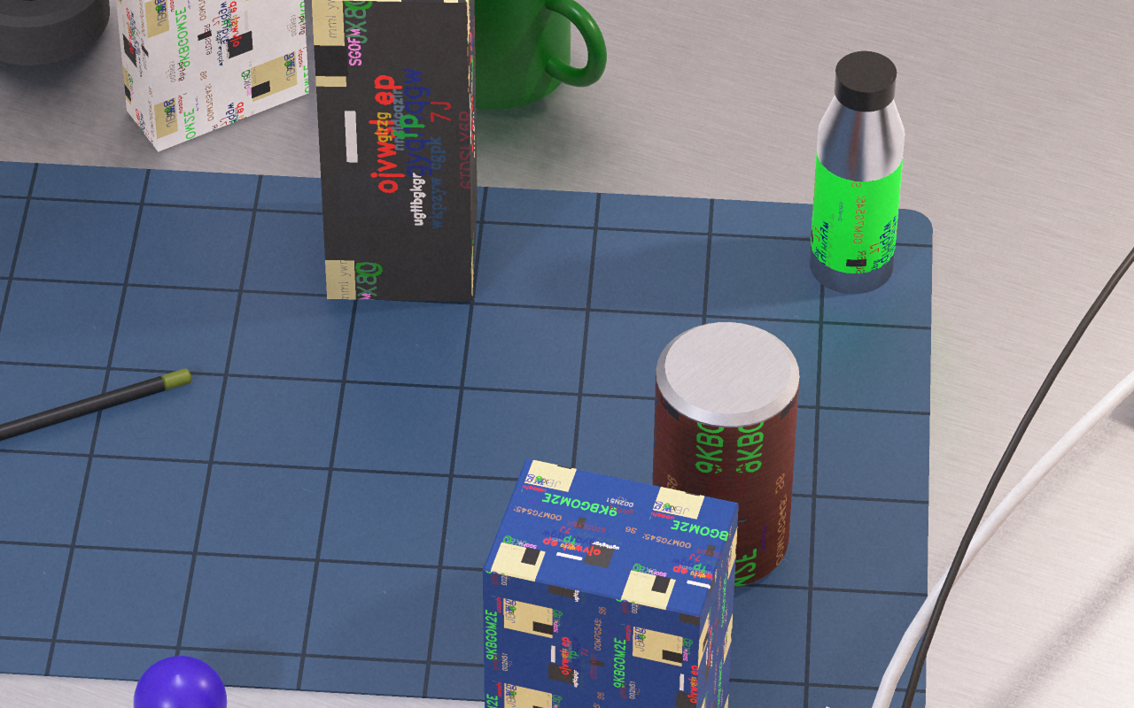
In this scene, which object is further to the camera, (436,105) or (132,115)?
(132,115)

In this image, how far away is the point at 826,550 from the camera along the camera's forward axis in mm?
2007

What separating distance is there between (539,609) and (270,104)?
20.57 inches

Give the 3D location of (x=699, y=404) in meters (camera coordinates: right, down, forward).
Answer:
(0.060, 0.023, 1.906)

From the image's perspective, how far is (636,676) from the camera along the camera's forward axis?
179.3 centimetres

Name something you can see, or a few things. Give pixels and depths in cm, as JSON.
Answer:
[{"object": "can", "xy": [731, 432], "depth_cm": 190.5}]

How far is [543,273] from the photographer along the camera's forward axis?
2.135 metres

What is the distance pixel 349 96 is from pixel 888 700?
17.09 inches

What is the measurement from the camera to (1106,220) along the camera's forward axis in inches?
85.27

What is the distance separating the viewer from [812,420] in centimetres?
206.5

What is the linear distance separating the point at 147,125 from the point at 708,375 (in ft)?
1.371

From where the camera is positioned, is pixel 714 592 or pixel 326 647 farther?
pixel 326 647

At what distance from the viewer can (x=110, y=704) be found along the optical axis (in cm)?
194.1

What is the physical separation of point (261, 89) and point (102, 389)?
216 mm

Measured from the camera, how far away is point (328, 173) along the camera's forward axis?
80.98 inches

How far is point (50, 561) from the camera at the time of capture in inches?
78.72

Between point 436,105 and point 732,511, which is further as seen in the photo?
point 436,105

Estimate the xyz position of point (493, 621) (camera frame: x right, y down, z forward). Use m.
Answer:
(-0.031, 0.115, 1.793)
